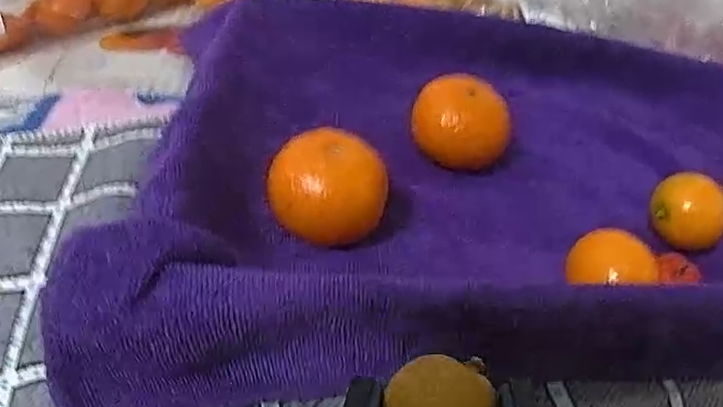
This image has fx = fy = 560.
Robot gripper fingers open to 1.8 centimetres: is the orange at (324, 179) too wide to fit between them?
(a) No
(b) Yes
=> (b) Yes
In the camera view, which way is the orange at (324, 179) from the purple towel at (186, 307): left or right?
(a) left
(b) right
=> (b) right
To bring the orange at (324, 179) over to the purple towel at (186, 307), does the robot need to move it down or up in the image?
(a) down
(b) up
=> (a) down
